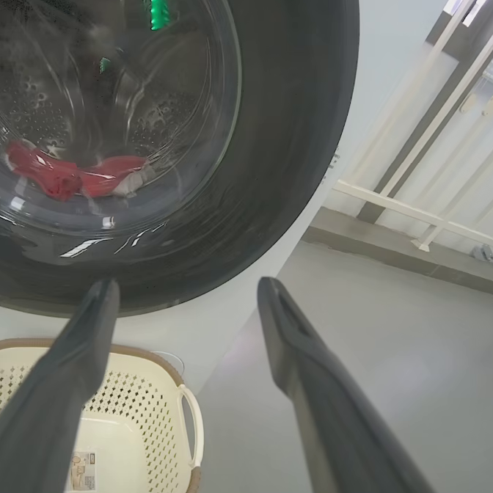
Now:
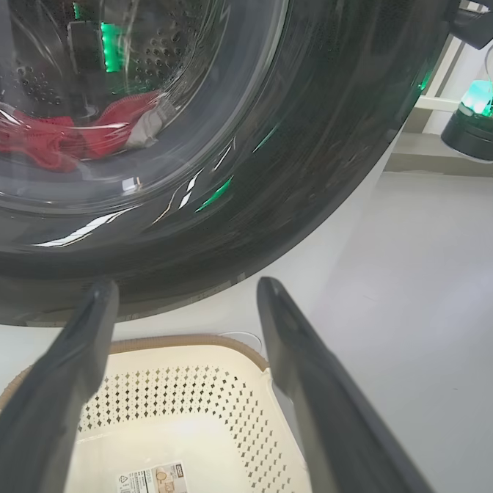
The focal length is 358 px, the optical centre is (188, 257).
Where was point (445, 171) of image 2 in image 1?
[386, 261]
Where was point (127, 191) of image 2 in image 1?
[105, 226]
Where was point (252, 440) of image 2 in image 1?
[158, 443]
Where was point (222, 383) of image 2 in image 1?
[145, 392]
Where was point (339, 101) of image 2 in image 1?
[255, 202]
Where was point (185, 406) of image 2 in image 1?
[110, 407]
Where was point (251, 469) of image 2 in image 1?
[151, 467]
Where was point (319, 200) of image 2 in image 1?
[234, 263]
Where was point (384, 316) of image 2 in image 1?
hidden
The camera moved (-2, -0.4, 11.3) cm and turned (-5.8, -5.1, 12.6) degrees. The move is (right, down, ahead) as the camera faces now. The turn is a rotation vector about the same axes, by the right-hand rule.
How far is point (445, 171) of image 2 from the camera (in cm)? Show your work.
Same point in image 1: (386, 261)
Lens distortion: too large to triangulate
Depth by eye ≈ 136.6 cm
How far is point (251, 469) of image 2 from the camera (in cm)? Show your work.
Same point in image 1: (151, 467)
Lens distortion: small
With the camera's turn undone = (151, 467) rotated by (5.8, 5.1, -12.6) degrees = (224, 421)
Disparity in y = 421 - 469 = -48 px
Pixels from centre = 421 - 257 = 164 px
Depth = (focal length * move down - pixels from centre * move ahead) / disparity = (358 * (-0.4) - 164 * 11.3) / (-48) = (-143.2 - 1853.2) / (-48) = -1996.4 / (-48) = 41.6 cm
